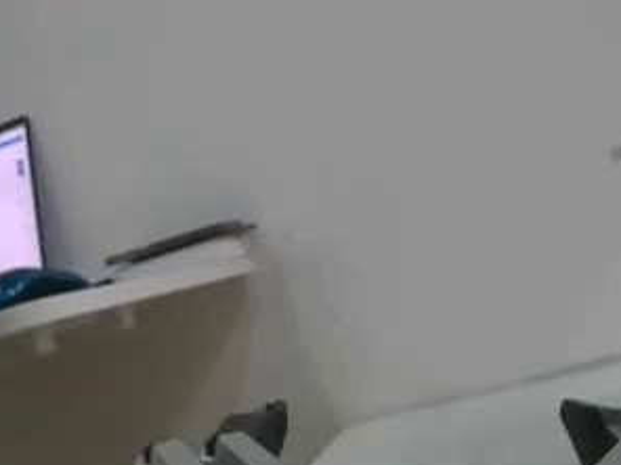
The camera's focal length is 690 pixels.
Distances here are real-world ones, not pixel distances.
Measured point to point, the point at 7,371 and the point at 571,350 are 66.0 cm apart.
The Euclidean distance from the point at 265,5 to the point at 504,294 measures 39.8 cm.
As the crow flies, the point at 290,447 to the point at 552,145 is 43.1 cm.
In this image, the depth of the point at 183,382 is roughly 80.3 cm.
